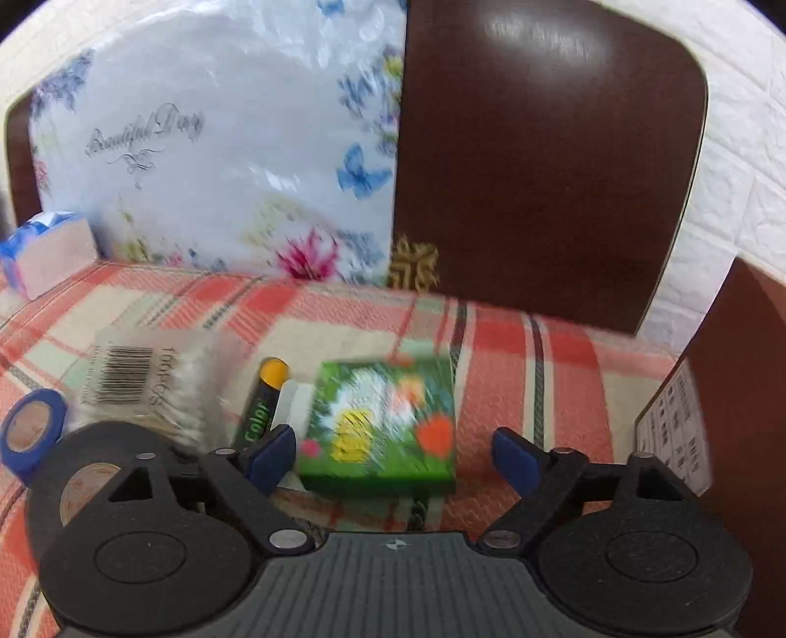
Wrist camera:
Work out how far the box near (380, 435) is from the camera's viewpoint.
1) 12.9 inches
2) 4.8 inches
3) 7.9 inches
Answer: 2
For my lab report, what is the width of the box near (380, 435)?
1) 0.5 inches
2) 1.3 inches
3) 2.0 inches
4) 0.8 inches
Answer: 3
